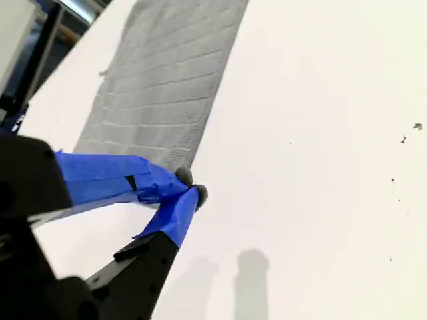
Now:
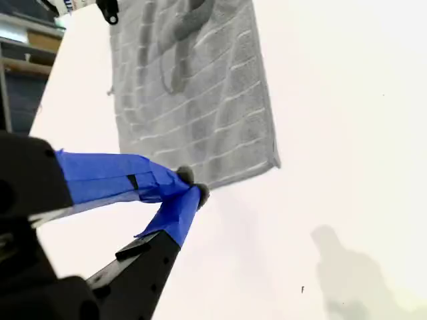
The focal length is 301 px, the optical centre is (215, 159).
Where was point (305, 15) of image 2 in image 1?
[262, 45]
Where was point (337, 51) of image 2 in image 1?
[272, 84]
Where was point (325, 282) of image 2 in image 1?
[168, 307]
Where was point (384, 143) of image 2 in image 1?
[271, 181]
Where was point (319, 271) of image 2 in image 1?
[169, 293]
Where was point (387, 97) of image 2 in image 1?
[291, 138]
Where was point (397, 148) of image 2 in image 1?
[278, 190]
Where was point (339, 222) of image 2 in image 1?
[206, 248]
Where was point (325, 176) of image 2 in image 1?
[214, 198]
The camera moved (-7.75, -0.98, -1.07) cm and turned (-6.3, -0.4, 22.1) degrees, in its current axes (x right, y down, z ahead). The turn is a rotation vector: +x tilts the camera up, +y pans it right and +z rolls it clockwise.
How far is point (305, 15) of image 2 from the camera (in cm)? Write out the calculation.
Match in image 1: (262, 45)
Lens distortion: small
Corrected for the turn = (262, 45) rotated by (6.3, 0.4, -22.1) degrees = (211, -4)
Shift in x = 211 − 305 = -94 px
Pixels from centre = 211 − 215 = -4 px
Depth = (focal length × move right − pixels from centre × move ahead) / shift = (301 × (-7.75) − (-4) × (-1.07)) / (-94) = (-2332.75 − 4.28) / (-94) = -2337.03 / (-94) = 24.9 cm
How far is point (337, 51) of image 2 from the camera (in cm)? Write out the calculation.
Match in image 1: (272, 84)
Lens distortion: small
Corrected for the turn = (272, 84) rotated by (6.3, 0.4, -22.1) degrees = (236, 31)
Shift in x = 236 − 337 = -101 px
Pixels from centre = 236 − 215 = 21 px
Depth = (focal length × move right − pixels from centre × move ahead) / shift = (301 × (-7.75) − 21 × (-1.07)) / (-101) = (-2332.75 − (-22.47)) / (-101) = -2310.28 / (-101) = 22.9 cm
